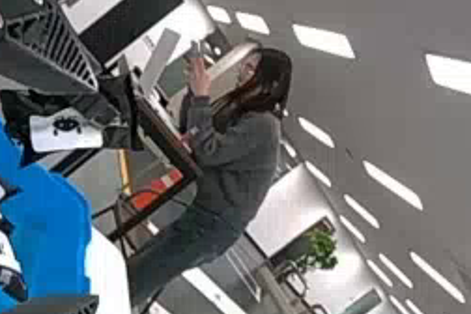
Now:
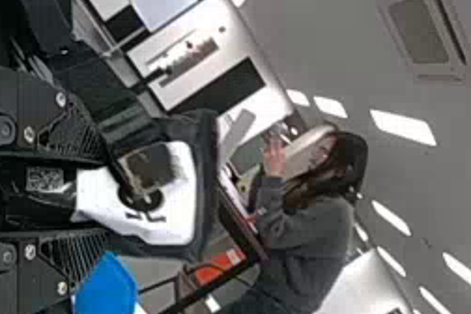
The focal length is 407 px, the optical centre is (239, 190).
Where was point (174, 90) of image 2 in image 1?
[84, 10]
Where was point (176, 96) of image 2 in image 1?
[88, 16]
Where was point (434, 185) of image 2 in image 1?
[354, 98]
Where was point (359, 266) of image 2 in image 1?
[289, 180]
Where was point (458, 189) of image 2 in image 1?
[375, 100]
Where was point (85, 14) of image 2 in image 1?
out of view
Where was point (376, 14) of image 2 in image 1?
out of view
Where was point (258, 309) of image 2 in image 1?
[199, 223]
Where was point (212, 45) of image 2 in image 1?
out of view
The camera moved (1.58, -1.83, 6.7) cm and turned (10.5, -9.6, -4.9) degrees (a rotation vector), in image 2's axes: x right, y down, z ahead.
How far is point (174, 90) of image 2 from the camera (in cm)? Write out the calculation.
Match in image 1: (84, 10)
Lens distortion: small
With the camera's turn undone = (84, 10) rotated by (-10.5, 9.6, 4.9) degrees = (176, 91)
Disparity in x = 176 - 174 = 2 px, too small to triangulate
Depth by eye ≈ 699.2 cm
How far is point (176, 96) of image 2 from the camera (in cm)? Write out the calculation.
Match in image 1: (88, 16)
Lens distortion: small
With the camera's turn undone = (88, 16) rotated by (-10.5, 9.6, 4.9) degrees = (179, 96)
Disparity in x = 179 - 176 = 3 px, too small to triangulate
Depth by eye ≈ 701.7 cm
